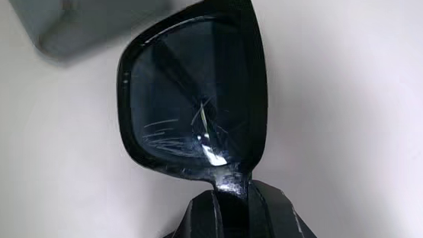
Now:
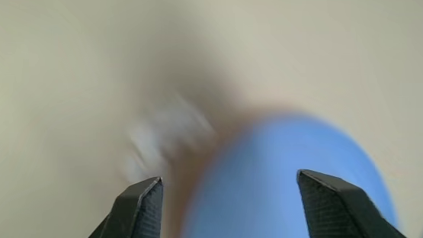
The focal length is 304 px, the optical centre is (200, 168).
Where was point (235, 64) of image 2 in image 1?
out of view
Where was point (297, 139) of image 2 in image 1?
out of view
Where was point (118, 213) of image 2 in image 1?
on the gripper
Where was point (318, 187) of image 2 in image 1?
on the gripper
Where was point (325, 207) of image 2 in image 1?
on the gripper
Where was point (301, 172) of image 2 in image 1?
on the gripper
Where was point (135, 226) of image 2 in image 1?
on the gripper
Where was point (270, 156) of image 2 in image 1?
out of view
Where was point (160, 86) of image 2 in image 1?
out of view
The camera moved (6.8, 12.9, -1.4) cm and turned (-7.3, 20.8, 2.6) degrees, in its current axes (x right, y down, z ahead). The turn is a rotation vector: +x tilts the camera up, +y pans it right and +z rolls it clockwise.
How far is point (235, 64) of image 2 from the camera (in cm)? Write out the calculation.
In image 1: out of view, so can't triangulate
Estimated depth: about 21.7 cm
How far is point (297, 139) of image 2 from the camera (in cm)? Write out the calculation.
In image 1: out of view, so can't triangulate
Estimated depth: about 22.7 cm
